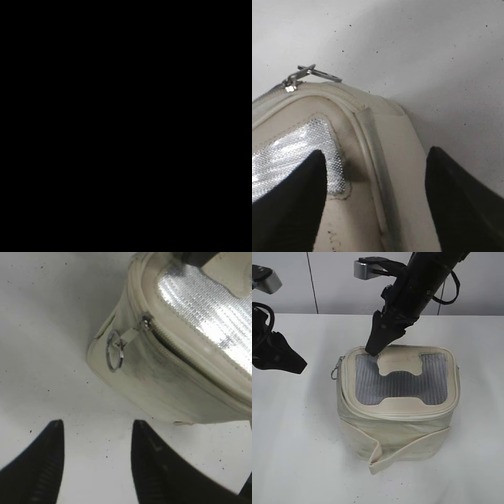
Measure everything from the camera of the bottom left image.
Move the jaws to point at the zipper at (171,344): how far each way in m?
Right 0.043m, up 0.036m.
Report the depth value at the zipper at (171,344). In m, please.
0.149m.
